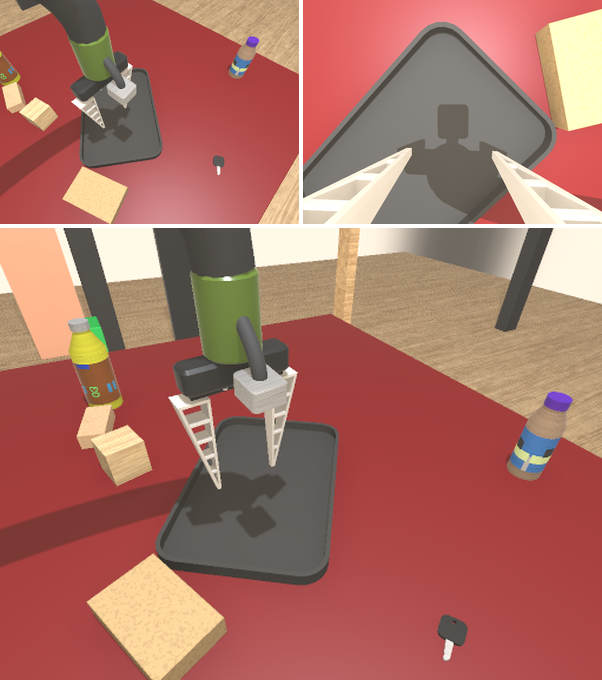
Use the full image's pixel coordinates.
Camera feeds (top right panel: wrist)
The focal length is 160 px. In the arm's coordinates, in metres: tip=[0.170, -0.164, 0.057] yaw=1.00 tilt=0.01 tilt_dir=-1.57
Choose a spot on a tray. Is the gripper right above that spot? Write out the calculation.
Tray: at (442, 130)
Where the gripper would land: (453, 133)
Gap right in the picture ≈ -0.014 m
Gap up in the picture ≈ 0.004 m
Picture right, in the arm's axes = (cos(yaw), sin(yaw)) = (cos(1.00), sin(1.00)) = (0.540, 0.841)
Picture up, in the arm's axes = (-sin(yaw), cos(yaw)) = (-0.841, 0.540)
Move = gap right * picture right + gap up * picture up = -0.014 * (0.540, 0.841) + 0.004 * (-0.841, 0.540) = (-0.011, -0.010) m
Target = tip + move = (0.170, -0.164) + (-0.011, -0.010) = (0.159, -0.174) m
Distance to move = sqrt((-0.011)^2 + (-0.010)^2) = 0.015 m
Lined up (within 0.02 m)? 0.015 < 0.02, so yes
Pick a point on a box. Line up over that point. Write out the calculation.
Box: at (573, 69)
Where the gripper would land: (453, 133)
Gap right in the picture ≈ 0.122 m
Gap up in the picture ≈ 0.080 m
Picture right, in the arm's axes = (cos(yaw), sin(yaw)) = (cos(1.00), sin(1.00)) = (0.540, 0.841)
Picture up, in the arm's axes = (-sin(yaw), cos(yaw)) = (-0.841, 0.540)
Move = gap right * picture right + gap up * picture up = 0.122 * (0.540, 0.841) + 0.080 * (-0.841, 0.540) = (-0.001, 0.146) m
Target = tip + move = (0.170, -0.164) + (-0.001, 0.146) = (0.169, -0.018) m
Distance to move = sqrt((-0.001)^2 + 0.146^2) = 0.146 m
Lined up to begin with (within 0.02 m)? 0.146 >= 0.02, so no
